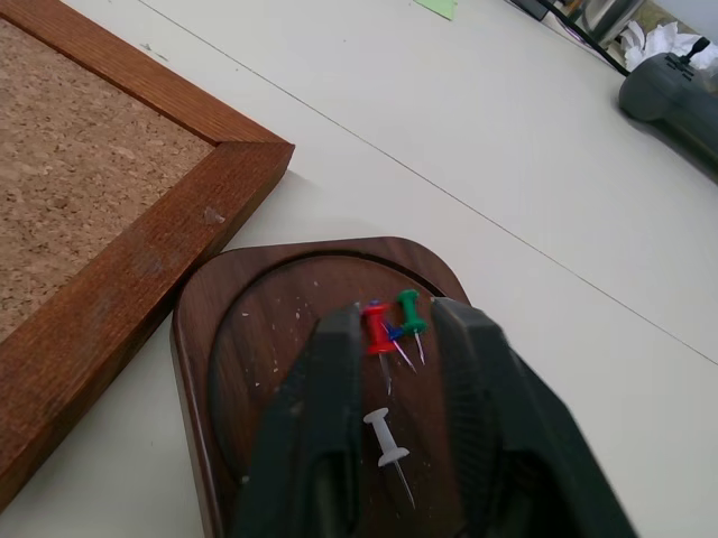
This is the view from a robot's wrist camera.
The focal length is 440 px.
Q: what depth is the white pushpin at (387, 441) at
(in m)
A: 0.112m
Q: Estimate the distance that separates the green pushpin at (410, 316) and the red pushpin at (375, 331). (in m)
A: 0.014m
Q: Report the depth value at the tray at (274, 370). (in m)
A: 0.112m
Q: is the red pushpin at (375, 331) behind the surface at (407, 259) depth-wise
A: no
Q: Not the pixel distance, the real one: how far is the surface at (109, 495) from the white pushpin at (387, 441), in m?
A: 0.064m
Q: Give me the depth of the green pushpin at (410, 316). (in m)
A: 0.135m
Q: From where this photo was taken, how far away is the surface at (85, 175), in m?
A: 0.119m
